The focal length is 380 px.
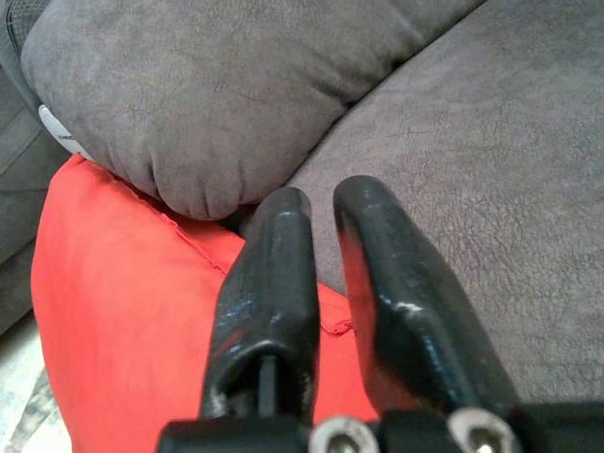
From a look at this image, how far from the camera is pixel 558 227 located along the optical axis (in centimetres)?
17.9

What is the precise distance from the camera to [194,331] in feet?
0.71

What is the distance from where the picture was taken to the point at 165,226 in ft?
0.95

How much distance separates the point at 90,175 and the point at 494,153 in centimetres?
34.8

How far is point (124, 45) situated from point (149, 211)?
0.399 ft

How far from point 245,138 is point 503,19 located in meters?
0.23

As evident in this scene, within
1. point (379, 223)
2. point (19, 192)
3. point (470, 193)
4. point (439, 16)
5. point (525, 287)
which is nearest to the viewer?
point (379, 223)

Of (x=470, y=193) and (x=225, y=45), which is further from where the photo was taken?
(x=225, y=45)

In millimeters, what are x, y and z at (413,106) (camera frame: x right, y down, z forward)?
(84, -86, 282)

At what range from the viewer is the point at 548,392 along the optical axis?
0.488 feet

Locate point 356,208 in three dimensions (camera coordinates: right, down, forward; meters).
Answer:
(0.011, -0.003, 0.079)

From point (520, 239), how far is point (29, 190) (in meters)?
0.80

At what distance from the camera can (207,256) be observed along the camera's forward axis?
0.864 ft

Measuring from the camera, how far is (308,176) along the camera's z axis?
0.924ft

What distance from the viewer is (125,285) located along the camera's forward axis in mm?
257

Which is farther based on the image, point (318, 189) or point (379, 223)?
point (318, 189)

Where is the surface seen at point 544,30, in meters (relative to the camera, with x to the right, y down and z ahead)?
(0.178, -0.139, 0.277)

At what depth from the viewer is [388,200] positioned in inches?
3.17

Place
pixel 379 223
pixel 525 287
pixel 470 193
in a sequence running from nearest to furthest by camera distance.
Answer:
pixel 379 223 < pixel 525 287 < pixel 470 193

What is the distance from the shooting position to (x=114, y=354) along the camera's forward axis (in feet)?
0.78

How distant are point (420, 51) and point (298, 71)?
0.12m

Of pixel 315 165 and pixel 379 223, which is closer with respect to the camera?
pixel 379 223

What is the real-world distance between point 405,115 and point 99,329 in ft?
0.86
